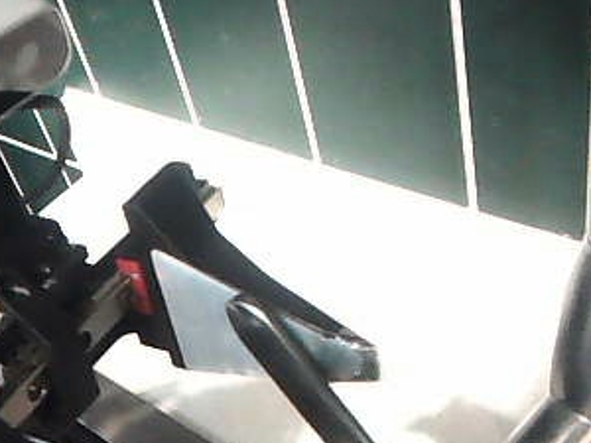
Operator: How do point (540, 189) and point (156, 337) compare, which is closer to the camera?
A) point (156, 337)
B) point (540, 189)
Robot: A
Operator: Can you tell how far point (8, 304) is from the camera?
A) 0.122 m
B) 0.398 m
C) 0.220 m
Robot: C
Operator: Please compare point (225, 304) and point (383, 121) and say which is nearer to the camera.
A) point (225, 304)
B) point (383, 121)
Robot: A
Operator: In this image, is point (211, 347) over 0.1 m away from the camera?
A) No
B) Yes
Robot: B
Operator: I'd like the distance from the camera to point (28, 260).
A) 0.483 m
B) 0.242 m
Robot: B
